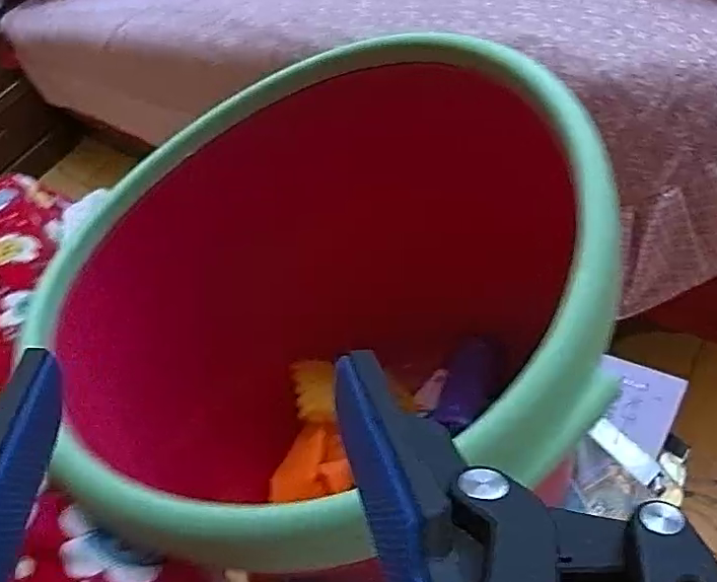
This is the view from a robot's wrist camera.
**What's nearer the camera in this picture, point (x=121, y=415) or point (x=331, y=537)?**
Of point (x=121, y=415) and point (x=331, y=537), the lower depth value goes to point (x=331, y=537).

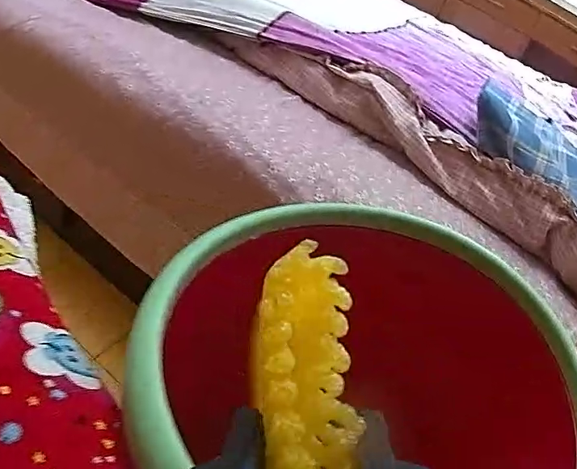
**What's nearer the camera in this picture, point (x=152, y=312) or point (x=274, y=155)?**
Of point (x=152, y=312) and point (x=274, y=155), the lower depth value goes to point (x=152, y=312).

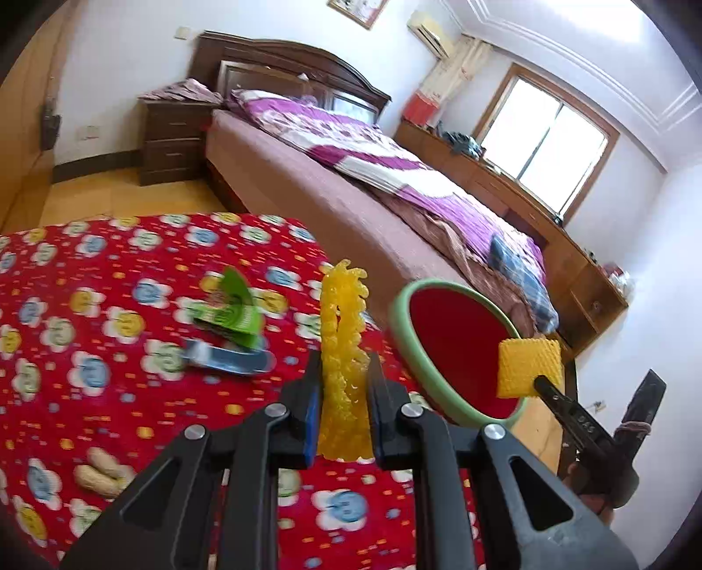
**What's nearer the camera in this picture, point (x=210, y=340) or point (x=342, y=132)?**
Of point (x=210, y=340) and point (x=342, y=132), the lower depth value goes to point (x=210, y=340).

